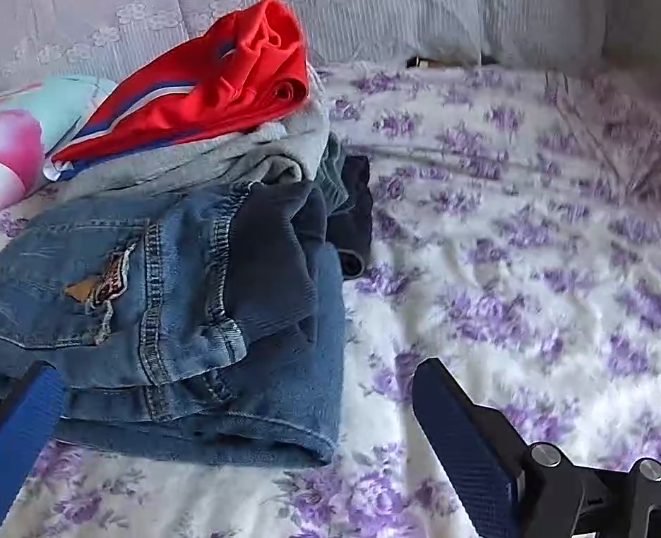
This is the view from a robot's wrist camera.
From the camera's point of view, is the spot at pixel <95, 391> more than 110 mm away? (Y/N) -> Y.
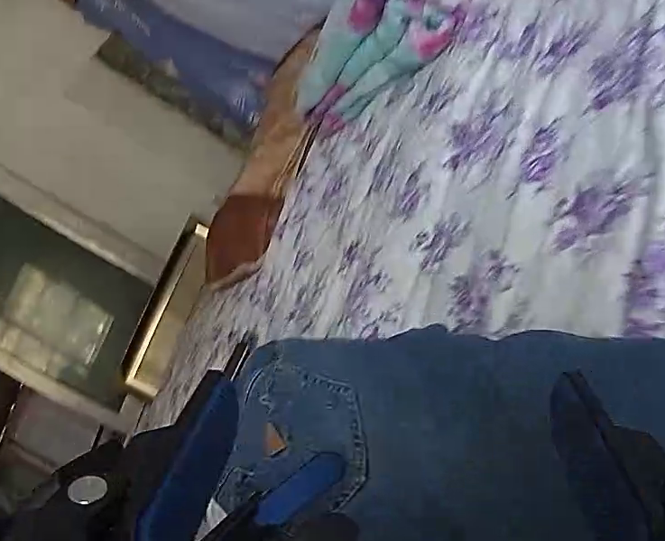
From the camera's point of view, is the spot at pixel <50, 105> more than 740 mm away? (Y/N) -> Y.
